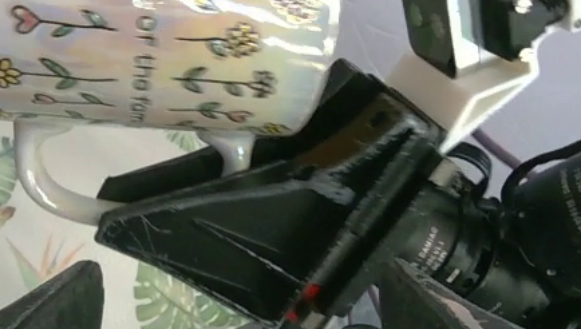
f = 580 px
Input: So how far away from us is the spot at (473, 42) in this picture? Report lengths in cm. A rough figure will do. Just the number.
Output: 22
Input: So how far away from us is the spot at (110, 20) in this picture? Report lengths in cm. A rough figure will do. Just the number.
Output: 15
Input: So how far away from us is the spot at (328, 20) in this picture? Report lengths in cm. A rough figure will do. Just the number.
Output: 17
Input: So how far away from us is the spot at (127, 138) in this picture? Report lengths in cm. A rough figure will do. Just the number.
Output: 51
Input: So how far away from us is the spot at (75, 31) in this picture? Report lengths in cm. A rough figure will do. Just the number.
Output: 15
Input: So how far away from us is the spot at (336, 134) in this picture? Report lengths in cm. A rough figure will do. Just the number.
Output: 22
